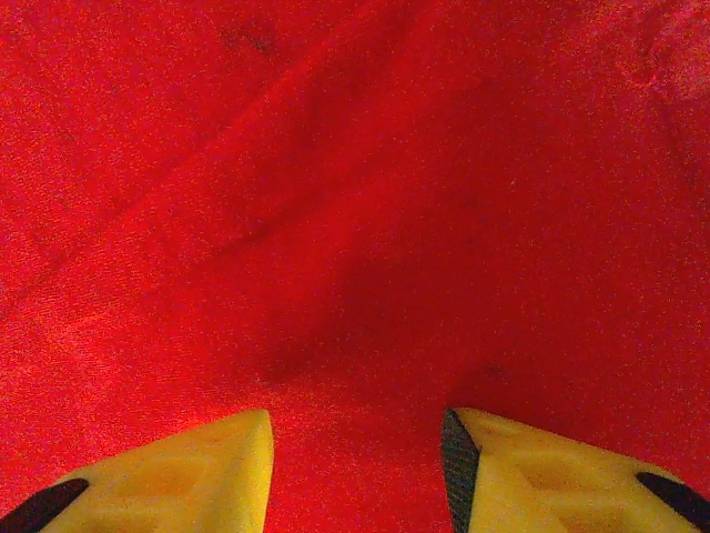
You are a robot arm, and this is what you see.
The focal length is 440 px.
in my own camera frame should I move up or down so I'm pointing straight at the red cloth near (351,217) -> The answer is up.
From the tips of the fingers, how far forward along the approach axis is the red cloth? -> About 1.1 centimetres.
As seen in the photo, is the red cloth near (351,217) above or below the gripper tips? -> In the photo, the red cloth near (351,217) is above the gripper tips.
